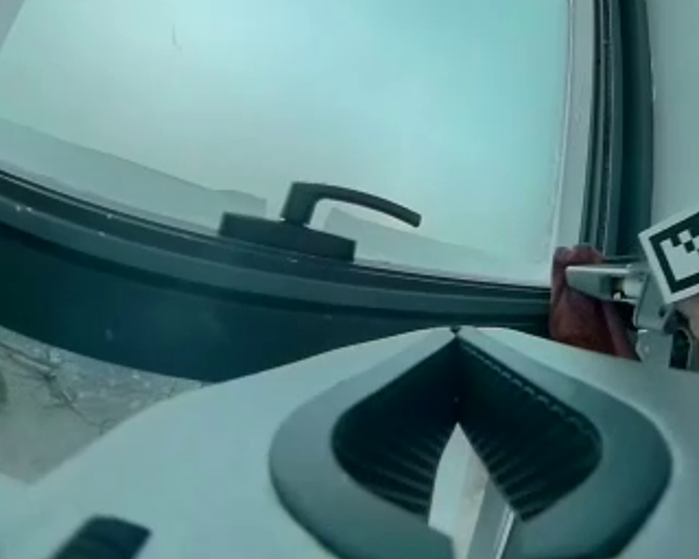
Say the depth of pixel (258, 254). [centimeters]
27cm
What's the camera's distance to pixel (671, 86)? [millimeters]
297mm
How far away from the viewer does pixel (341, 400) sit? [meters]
0.08m
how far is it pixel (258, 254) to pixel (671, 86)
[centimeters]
63cm
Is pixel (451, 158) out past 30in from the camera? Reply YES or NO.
NO
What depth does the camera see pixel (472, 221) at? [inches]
15in
